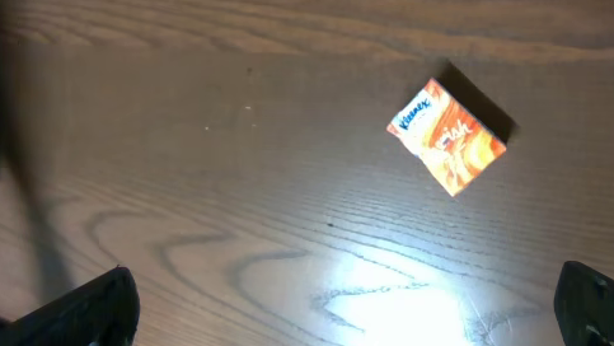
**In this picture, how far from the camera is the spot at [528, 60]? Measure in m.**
Roughly 0.284 metres.

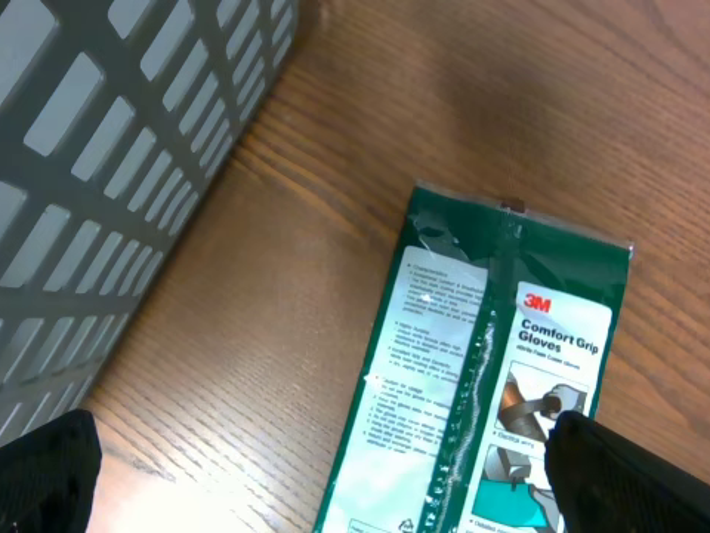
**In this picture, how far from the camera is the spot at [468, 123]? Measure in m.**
Roughly 0.317 metres.

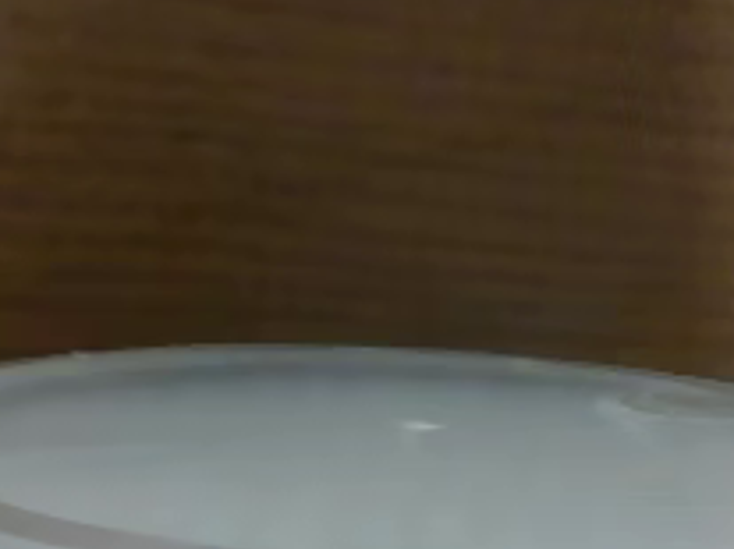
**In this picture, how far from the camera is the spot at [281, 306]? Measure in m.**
Roughly 0.123 metres.

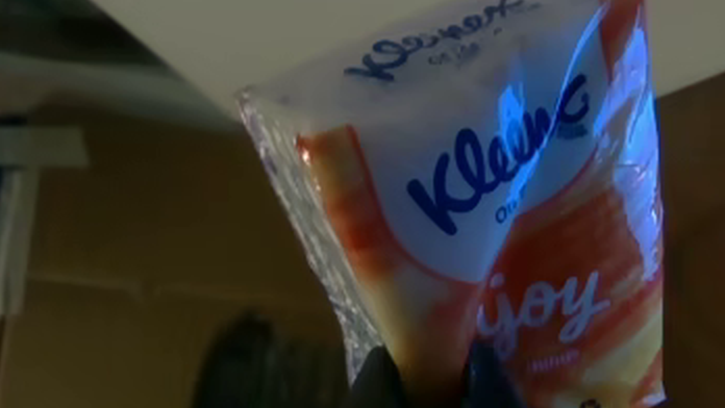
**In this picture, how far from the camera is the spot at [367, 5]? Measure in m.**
Roughly 0.330 metres.

